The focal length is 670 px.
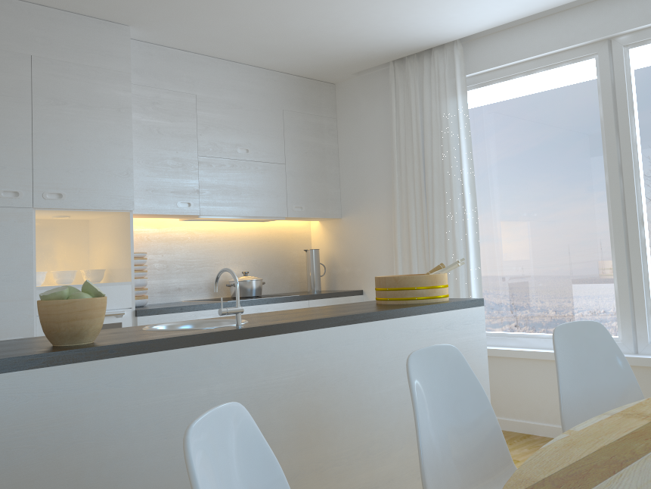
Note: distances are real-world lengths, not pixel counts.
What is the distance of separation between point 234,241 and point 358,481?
289 centimetres

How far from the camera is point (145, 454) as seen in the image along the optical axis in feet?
6.90

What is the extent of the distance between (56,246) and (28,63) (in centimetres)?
120

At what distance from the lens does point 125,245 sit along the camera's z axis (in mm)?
4124

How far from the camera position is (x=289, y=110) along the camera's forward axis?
17.4 feet

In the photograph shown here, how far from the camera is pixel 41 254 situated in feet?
14.0

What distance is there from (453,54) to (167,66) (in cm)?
202

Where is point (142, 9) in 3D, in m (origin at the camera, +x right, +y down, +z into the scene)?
(-1.07, -1.37, 3.87)

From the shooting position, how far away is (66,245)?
438 cm

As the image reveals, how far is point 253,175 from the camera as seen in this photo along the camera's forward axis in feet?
16.4

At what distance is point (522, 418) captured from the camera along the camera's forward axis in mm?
4447

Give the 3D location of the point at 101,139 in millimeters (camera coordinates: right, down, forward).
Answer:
(-1326, -622, 3965)

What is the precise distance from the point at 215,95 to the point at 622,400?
3.41 m

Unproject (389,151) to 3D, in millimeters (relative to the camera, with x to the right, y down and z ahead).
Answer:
(501, -731, 5238)

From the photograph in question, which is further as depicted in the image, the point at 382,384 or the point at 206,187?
the point at 206,187

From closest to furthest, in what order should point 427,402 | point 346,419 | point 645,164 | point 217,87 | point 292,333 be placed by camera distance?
1. point 427,402
2. point 292,333
3. point 346,419
4. point 645,164
5. point 217,87

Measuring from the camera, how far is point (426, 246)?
4879 mm

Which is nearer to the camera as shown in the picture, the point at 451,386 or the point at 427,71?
the point at 451,386

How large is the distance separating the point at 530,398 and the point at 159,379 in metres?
2.98

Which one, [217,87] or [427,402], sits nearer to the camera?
[427,402]

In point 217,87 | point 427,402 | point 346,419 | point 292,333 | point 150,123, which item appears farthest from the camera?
point 217,87

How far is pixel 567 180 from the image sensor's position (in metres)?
4.28

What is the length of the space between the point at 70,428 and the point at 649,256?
10.9ft
